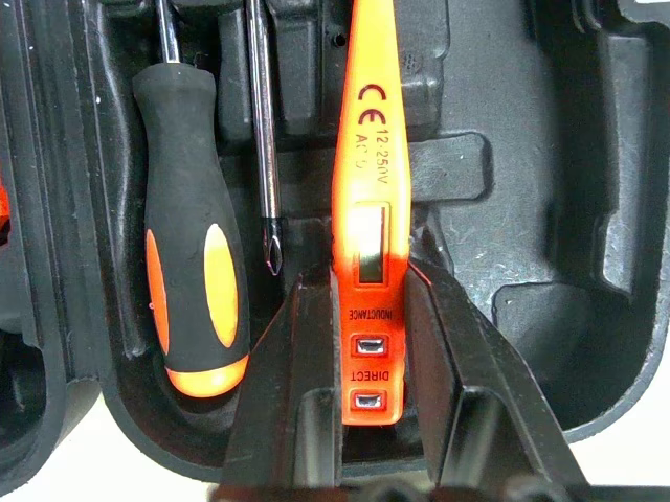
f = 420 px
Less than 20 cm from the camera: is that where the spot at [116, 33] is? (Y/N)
Y.

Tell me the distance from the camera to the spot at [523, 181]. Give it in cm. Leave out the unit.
10.8

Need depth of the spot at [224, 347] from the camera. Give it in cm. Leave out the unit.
9.7

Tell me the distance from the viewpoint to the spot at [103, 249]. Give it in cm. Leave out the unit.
9.3

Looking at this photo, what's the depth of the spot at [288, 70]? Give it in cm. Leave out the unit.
9.7

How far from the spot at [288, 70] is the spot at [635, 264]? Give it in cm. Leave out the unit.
9.5

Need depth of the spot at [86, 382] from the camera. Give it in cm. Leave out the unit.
9.6

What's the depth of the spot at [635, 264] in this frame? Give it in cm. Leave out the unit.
9.9

